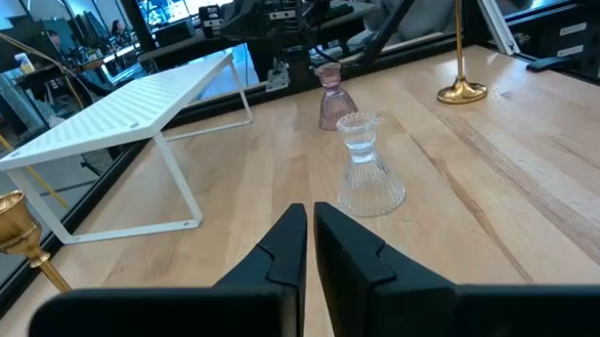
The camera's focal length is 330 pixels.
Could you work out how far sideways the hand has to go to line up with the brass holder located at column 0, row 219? 0.164 m to the left
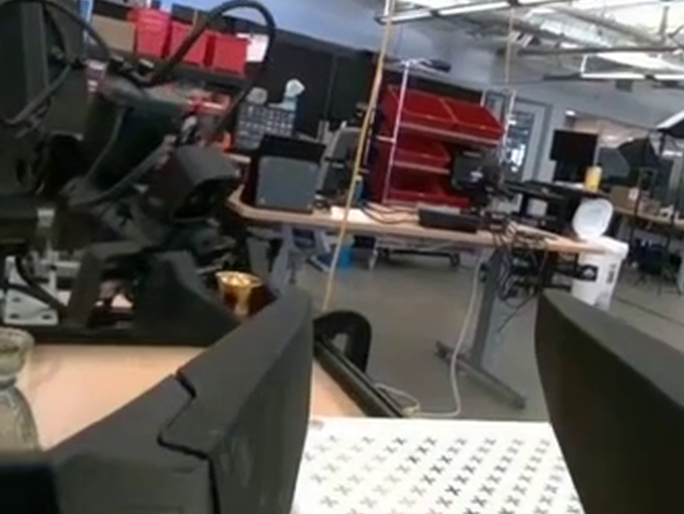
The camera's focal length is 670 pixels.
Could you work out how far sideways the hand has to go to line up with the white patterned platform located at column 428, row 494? 0.018 m to the right
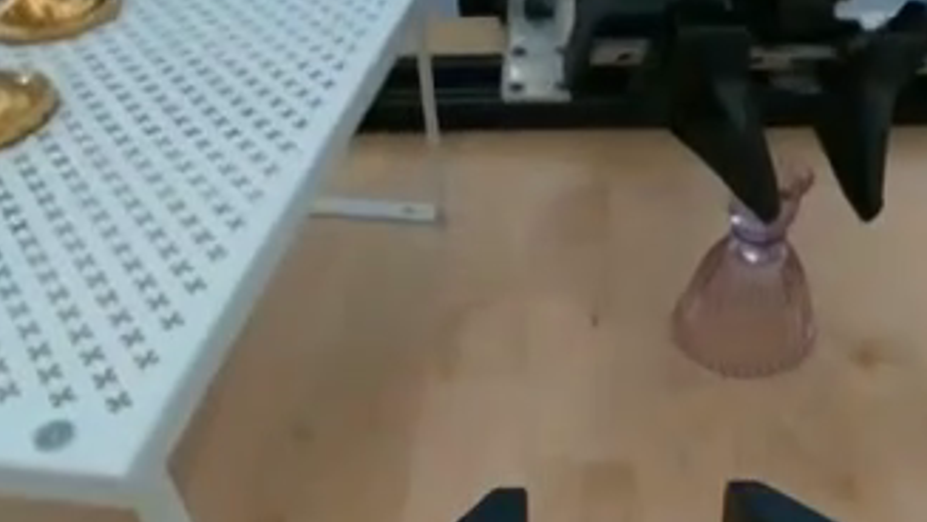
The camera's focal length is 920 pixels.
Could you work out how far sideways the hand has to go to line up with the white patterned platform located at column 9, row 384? 0.147 m to the left
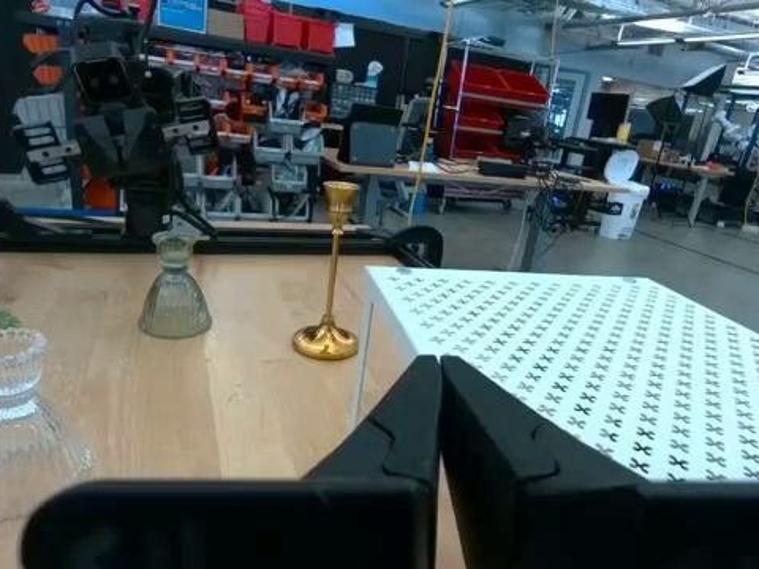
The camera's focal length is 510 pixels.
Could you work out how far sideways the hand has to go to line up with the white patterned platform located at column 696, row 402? 0.121 m to the right
